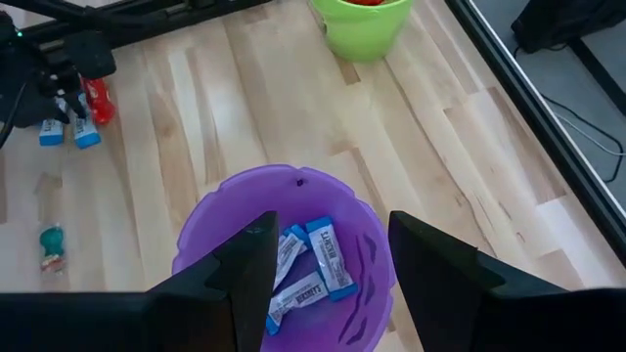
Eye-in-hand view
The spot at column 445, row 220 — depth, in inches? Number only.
15.4
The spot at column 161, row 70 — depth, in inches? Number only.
19.3
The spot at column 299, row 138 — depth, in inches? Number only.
17.3
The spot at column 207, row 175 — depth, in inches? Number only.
16.8
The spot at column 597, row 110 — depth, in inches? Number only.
53.8
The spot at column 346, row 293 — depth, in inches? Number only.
13.8
